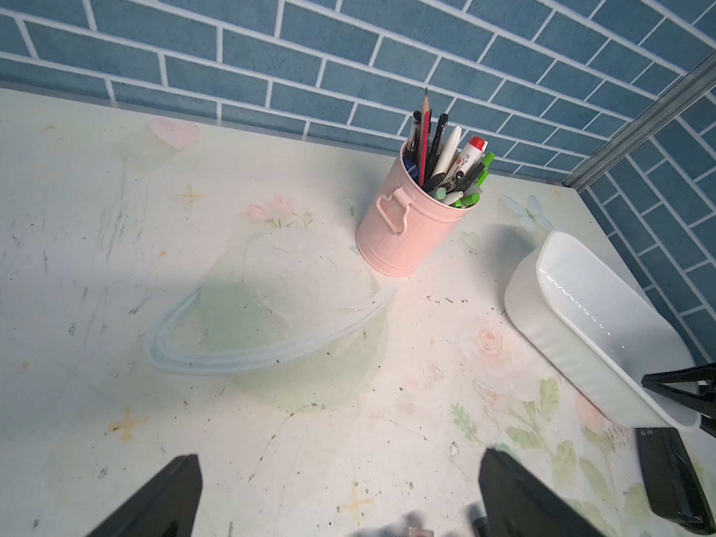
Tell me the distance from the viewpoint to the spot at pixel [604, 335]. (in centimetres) Approx. 49.6 centimetres.
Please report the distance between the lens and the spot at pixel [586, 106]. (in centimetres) Approx. 57.6 centimetres.
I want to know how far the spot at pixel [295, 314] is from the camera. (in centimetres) Approx. 29.9 centimetres.
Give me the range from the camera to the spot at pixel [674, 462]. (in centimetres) Approx. 36.7 centimetres.
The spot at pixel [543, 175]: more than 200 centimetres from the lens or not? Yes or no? No.
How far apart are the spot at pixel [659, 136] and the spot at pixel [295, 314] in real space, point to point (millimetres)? Approx. 766 millimetres.
